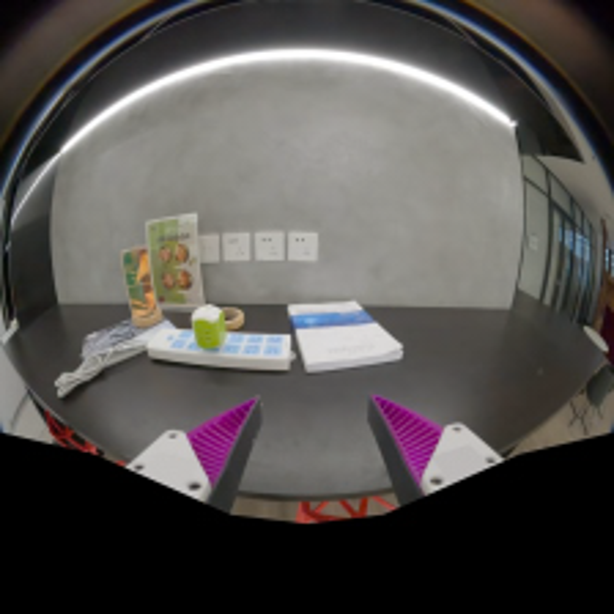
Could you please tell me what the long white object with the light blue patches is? It is a power strip.
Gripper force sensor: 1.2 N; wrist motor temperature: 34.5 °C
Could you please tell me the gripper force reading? The gripper force reading is 1.2 N.
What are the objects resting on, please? A dark table against a grey wall.
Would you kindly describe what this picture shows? Two gripper fingers with purple ridged pads reach towards a dark table holding a power strip with a cable, a small green and white item, a roll of tape, a white and blue book or stack of paper, and two upright printed cards.
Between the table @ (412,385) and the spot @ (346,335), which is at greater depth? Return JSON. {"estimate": "spot @ (346,335)"}
